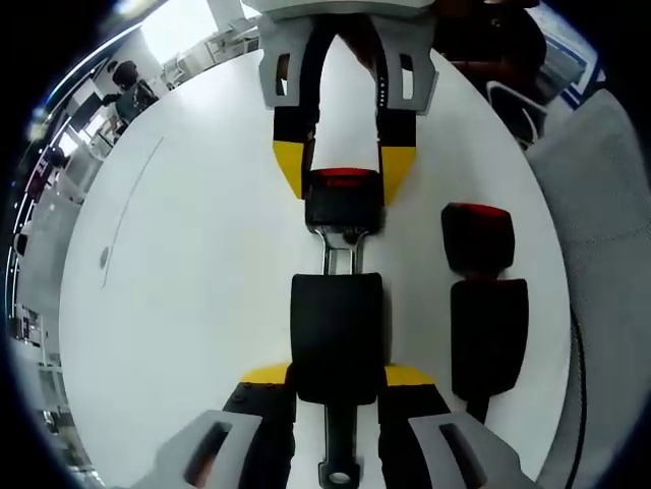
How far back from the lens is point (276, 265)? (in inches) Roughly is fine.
6in
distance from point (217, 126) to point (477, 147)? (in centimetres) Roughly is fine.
33cm
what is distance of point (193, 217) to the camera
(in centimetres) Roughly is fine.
18cm
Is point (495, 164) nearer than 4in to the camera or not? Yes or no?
No
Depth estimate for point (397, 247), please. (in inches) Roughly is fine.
6in
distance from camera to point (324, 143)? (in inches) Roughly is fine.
7in
